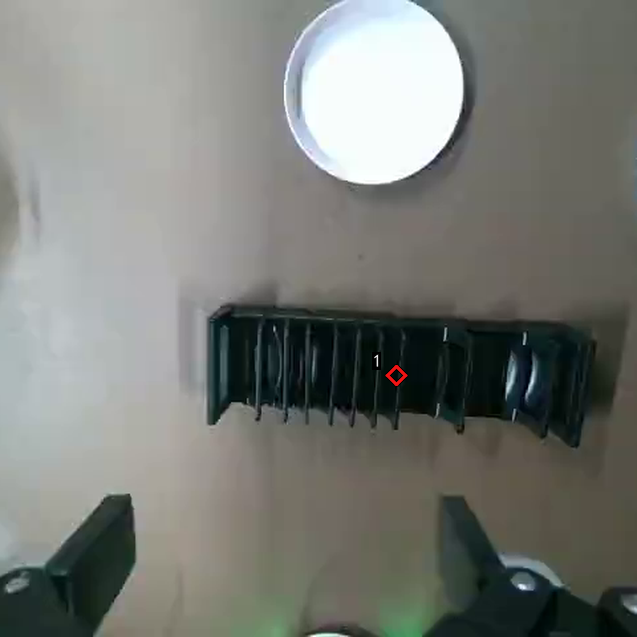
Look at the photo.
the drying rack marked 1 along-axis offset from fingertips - 41.1 cm
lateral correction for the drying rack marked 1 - Right
